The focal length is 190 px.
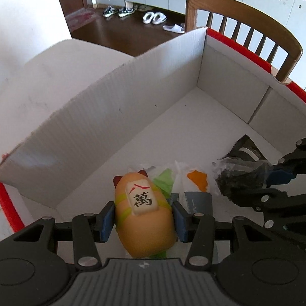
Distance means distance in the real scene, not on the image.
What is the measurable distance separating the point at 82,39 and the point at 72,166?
6.604ft

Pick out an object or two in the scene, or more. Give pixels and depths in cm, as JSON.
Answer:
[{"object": "orange cat-shaped toy", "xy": [144, 219], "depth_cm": 12.2}, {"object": "white box", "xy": [120, 113], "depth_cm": 19.0}]

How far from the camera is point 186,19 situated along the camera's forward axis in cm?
59.1

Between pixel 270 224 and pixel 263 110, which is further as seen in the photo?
pixel 263 110

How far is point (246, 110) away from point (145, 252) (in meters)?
0.22

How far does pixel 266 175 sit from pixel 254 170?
0.042ft

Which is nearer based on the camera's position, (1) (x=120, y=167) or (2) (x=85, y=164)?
(2) (x=85, y=164)

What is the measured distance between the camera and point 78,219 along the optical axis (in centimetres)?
9.6

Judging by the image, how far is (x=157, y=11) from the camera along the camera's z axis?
1.74 metres

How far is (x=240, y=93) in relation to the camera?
0.739 feet

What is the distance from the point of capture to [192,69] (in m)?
0.24

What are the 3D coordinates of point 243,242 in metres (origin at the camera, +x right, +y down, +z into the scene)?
(0.040, 0.038, 0.069)

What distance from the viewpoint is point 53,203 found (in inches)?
7.50

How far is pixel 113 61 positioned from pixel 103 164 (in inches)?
8.17

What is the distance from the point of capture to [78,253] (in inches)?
2.44

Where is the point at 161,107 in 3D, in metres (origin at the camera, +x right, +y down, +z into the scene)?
(0.011, -0.060, 0.244)

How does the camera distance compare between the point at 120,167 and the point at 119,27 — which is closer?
the point at 120,167

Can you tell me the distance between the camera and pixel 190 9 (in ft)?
1.76
